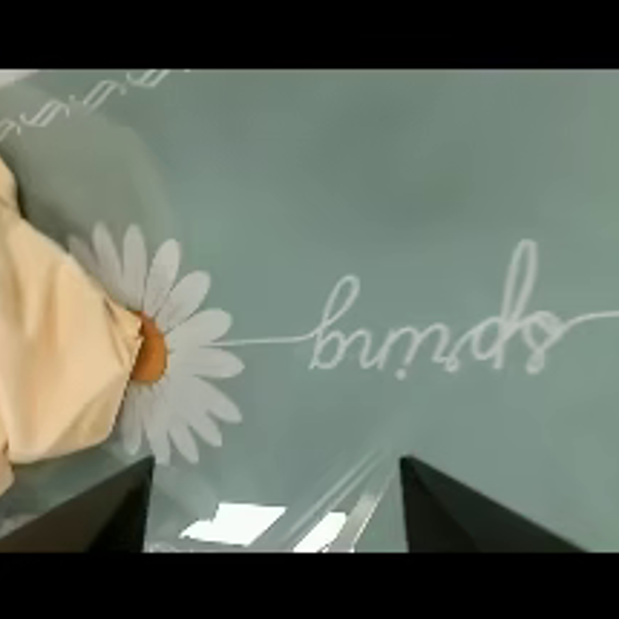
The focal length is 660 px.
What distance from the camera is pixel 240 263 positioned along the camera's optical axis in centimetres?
28.3

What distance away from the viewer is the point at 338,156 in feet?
0.826

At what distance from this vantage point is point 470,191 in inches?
9.11

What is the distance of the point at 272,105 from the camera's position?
10.24 inches

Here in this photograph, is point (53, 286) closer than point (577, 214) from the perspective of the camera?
No

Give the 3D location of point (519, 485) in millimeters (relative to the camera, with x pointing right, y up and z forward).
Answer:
(77, -64, 243)

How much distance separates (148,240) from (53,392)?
8.6 cm

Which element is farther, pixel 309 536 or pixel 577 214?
pixel 309 536

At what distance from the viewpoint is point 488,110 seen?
22.4 centimetres

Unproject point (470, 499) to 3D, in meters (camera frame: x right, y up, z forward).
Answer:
(0.039, -0.046, 0.160)

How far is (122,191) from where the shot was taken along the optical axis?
1.003ft

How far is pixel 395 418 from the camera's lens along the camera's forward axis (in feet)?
0.862

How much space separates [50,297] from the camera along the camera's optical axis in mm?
311

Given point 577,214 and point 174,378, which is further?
point 174,378

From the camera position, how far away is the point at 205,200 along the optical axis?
0.932ft

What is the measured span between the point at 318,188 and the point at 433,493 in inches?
5.28

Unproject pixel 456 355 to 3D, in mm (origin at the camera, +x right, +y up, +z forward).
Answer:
(54, -17, 245)

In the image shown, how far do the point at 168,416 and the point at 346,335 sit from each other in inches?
4.43

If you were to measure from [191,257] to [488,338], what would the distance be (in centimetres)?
13.3

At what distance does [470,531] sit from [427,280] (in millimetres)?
117
